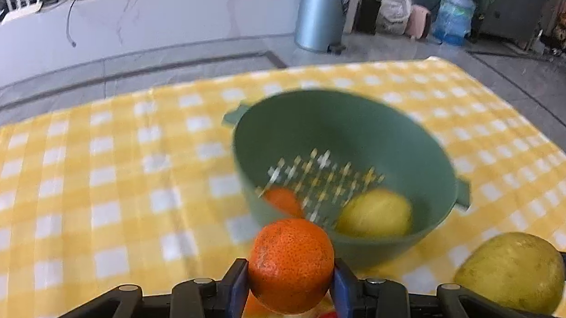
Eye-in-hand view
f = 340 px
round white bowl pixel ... not in this picture
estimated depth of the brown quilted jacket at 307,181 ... not in view
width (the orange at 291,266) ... 1.4 inches
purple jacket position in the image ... not visible
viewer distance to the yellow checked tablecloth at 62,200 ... 11.5 inches
